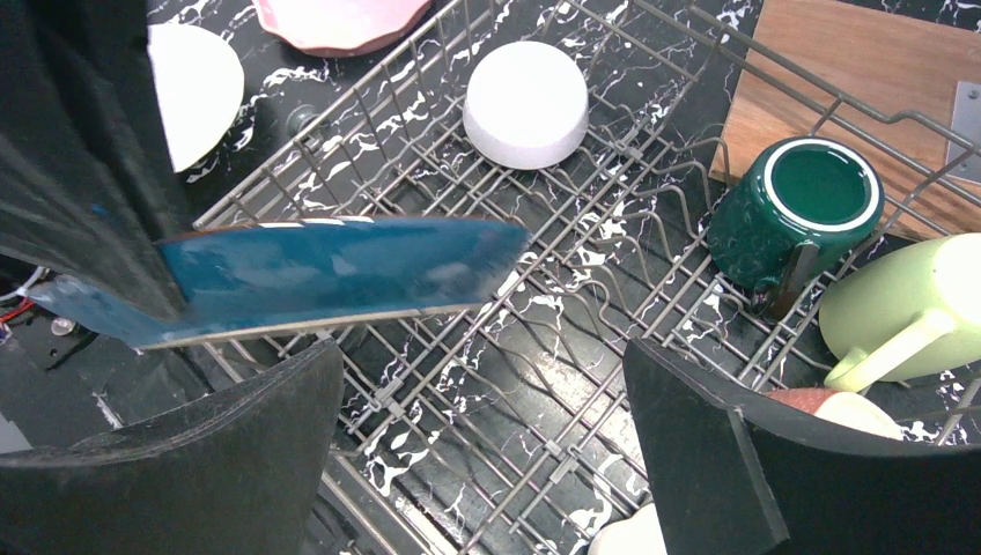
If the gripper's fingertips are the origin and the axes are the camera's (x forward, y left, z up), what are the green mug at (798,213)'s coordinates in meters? 0.161, -0.193, 0.062
